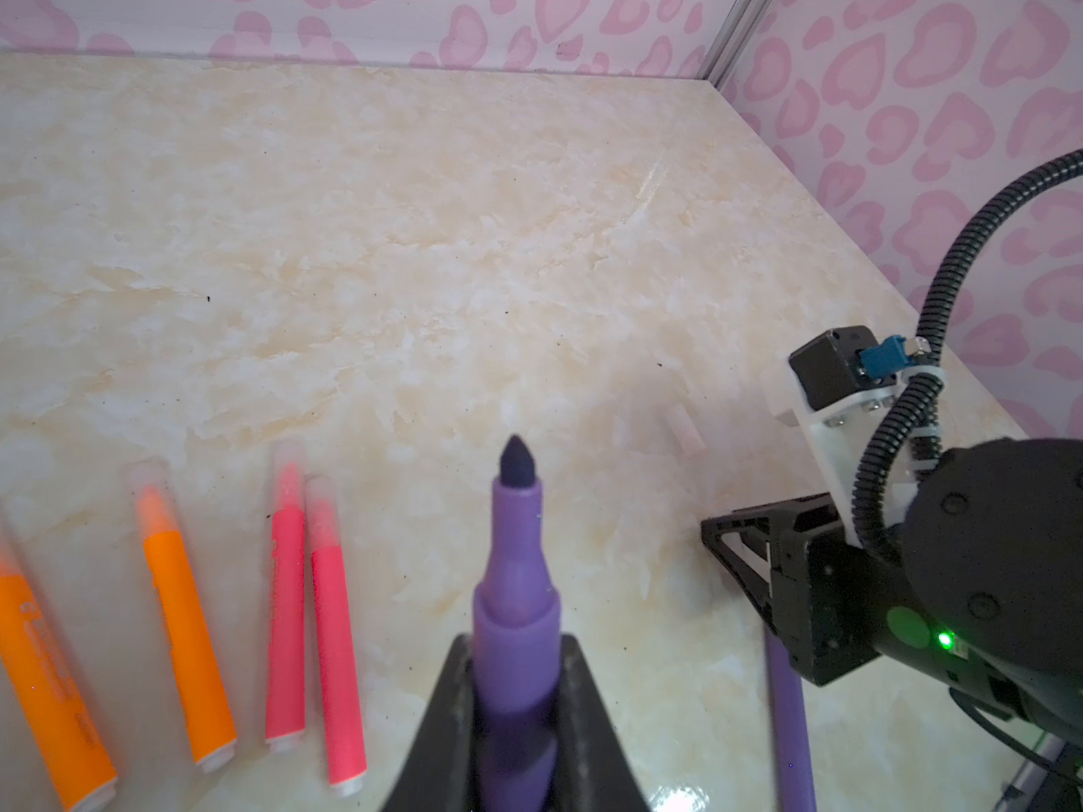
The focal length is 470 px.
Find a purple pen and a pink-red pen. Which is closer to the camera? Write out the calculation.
Purple pen: at (518, 606), depth ~ 6.7 cm
Pink-red pen: at (343, 721), depth ~ 20.5 cm
Compare the depths: 6.7 < 20.5
Answer: purple pen
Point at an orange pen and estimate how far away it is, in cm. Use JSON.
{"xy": [80, 767], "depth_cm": 17.6}
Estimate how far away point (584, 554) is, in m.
0.285
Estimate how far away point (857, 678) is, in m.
0.294
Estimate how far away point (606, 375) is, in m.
0.358
